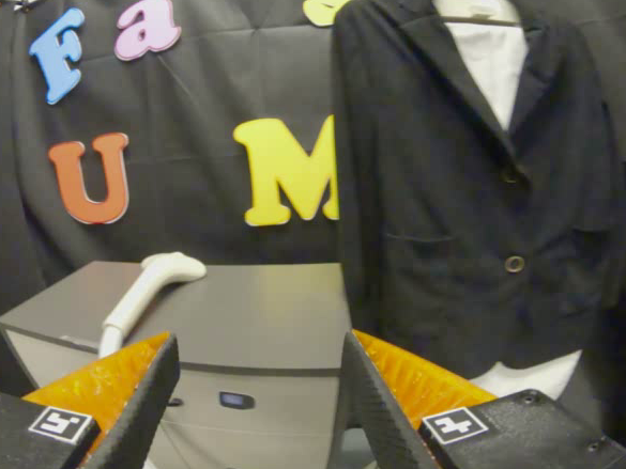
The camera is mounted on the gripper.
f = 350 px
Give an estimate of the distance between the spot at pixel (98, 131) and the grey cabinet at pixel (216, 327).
29.3 inches
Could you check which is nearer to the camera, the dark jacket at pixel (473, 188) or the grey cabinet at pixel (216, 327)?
the dark jacket
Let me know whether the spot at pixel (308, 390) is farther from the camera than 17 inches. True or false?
false
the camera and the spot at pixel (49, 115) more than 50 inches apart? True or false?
false
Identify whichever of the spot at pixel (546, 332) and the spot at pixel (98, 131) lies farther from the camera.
the spot at pixel (98, 131)
